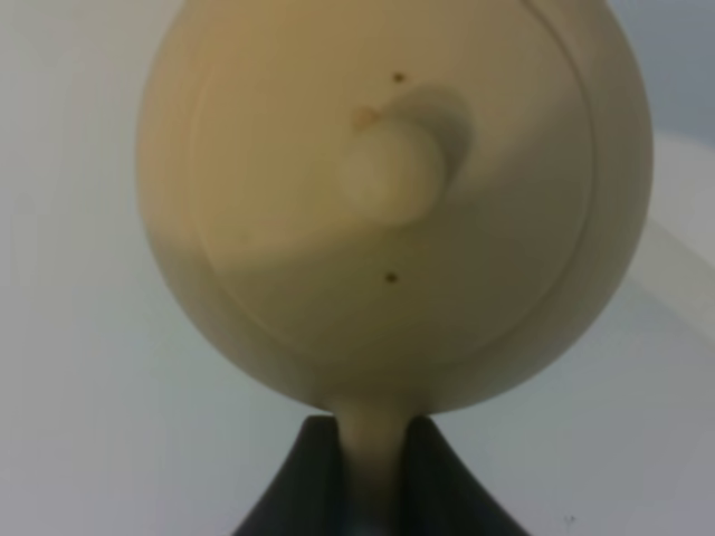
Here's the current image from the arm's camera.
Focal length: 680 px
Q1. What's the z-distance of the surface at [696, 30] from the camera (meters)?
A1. 0.201 m.

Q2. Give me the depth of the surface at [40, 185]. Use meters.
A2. 0.275 m.

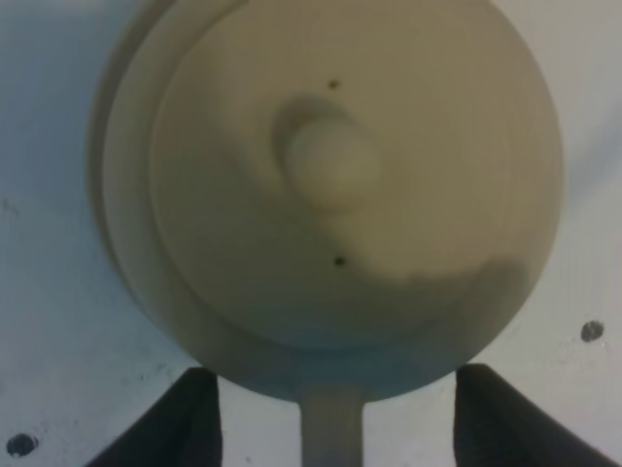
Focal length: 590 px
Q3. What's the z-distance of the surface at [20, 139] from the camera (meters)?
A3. 0.156 m.

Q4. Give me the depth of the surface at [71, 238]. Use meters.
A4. 0.160 m.

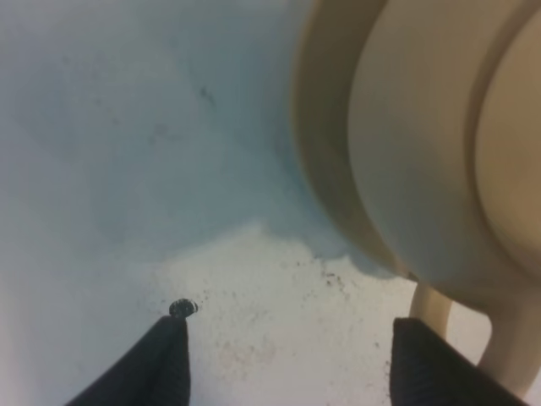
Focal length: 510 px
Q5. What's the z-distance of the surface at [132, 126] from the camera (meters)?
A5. 0.150 m.

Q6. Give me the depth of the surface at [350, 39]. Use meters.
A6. 0.142 m.

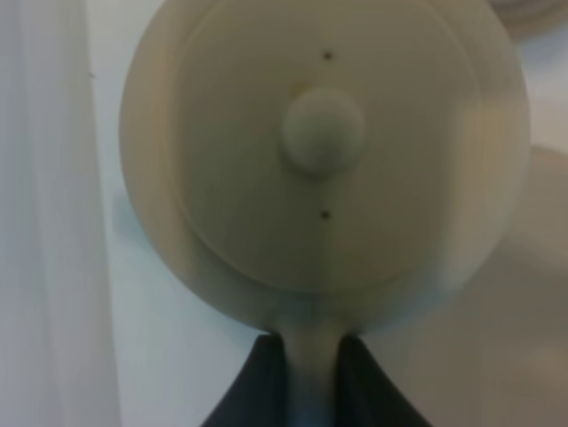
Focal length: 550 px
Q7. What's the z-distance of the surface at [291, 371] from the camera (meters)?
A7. 0.108 m.

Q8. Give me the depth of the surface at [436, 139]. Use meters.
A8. 0.105 m.

